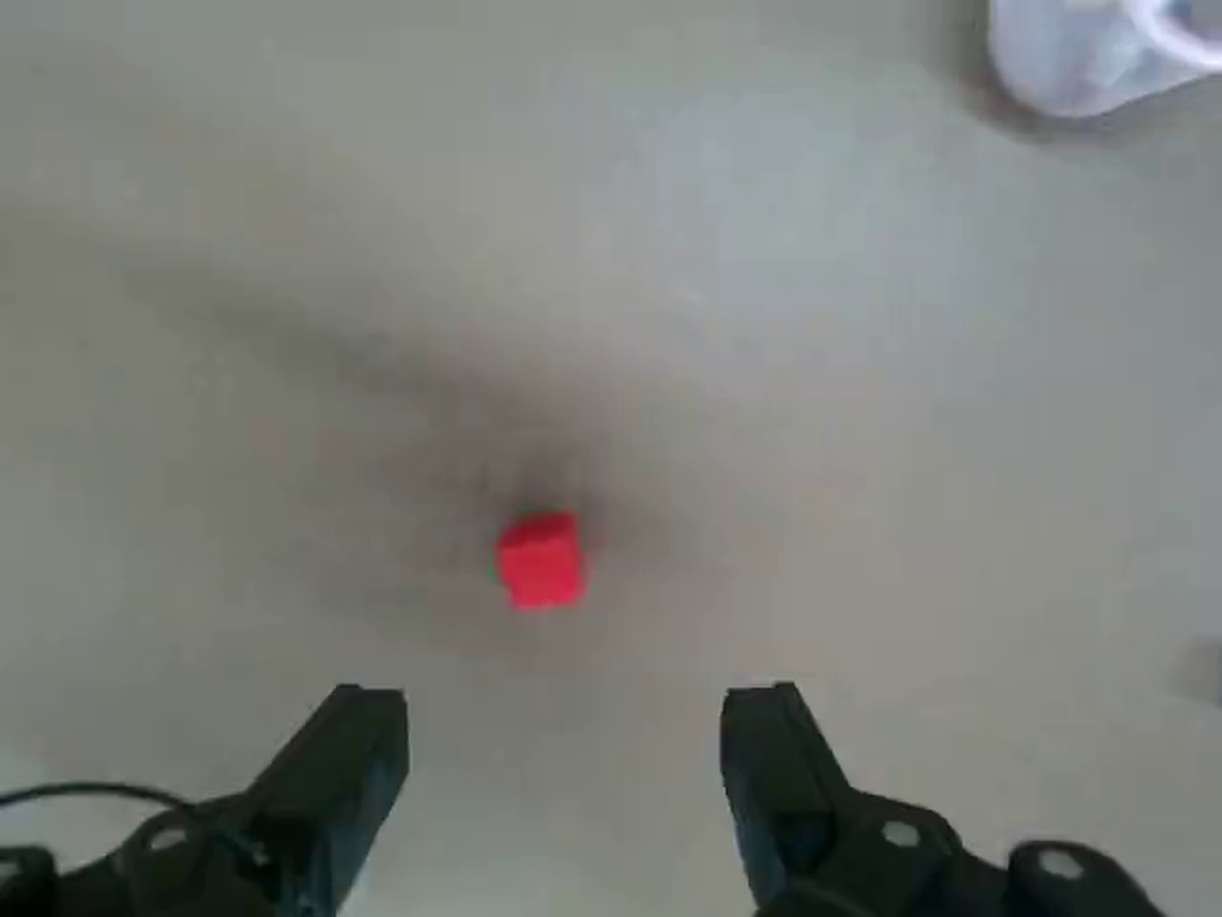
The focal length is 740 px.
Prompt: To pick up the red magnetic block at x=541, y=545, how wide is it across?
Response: about 38mm

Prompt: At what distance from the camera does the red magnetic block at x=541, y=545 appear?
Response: about 353mm

